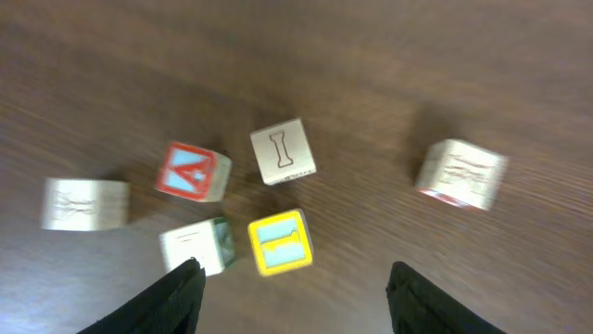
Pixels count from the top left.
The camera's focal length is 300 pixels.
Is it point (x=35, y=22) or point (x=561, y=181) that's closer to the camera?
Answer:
point (x=561, y=181)
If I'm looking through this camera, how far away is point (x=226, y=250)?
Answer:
around 7 in
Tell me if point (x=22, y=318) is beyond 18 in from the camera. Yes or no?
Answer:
no
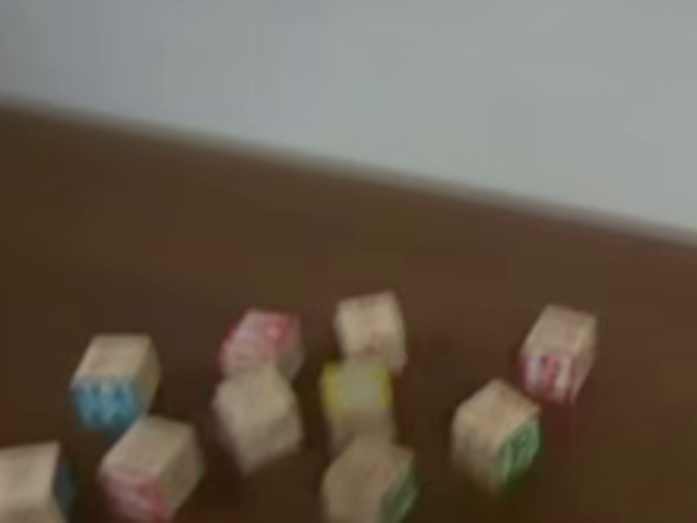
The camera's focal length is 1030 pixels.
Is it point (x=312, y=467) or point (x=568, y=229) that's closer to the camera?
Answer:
point (x=312, y=467)
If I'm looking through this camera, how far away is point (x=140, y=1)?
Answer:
around 29 in
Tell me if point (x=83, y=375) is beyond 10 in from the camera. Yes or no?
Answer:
yes
